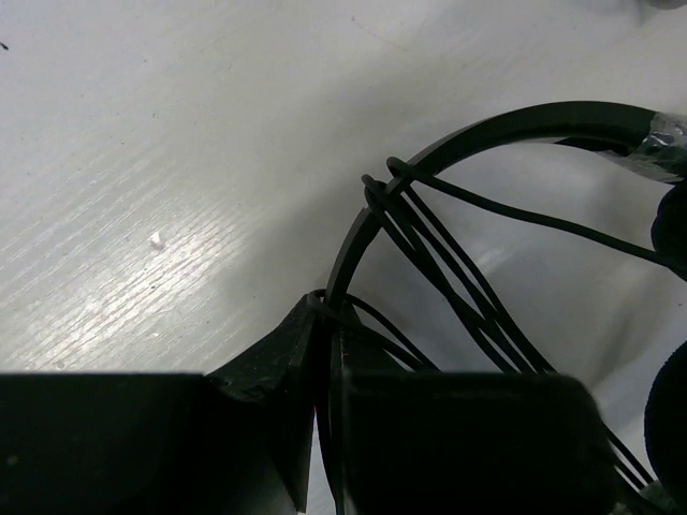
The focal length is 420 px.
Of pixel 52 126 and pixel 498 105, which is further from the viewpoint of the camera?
pixel 498 105

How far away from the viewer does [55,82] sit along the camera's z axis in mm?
135

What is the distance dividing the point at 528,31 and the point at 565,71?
0.02 metres

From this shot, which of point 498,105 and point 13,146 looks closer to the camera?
point 13,146

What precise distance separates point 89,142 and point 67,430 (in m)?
0.14

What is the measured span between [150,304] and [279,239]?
1.99 inches

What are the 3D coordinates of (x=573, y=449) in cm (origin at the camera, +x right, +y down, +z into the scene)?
(1.7, 1.4, 3.0)

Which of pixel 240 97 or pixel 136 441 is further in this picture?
pixel 240 97

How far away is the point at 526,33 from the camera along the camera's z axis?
0.16m

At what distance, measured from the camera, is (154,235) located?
0.477 feet

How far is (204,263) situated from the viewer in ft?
0.49

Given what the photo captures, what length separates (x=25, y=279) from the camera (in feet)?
0.46

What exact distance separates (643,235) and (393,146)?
0.372ft

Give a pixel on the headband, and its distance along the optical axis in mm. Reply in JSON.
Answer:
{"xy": [472, 129], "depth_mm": 107}

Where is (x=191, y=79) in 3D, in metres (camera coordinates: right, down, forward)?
(-0.051, -0.061, 0.142)

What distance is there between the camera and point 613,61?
0.537 feet

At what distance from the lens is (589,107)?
0.344ft

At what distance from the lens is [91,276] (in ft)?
0.47
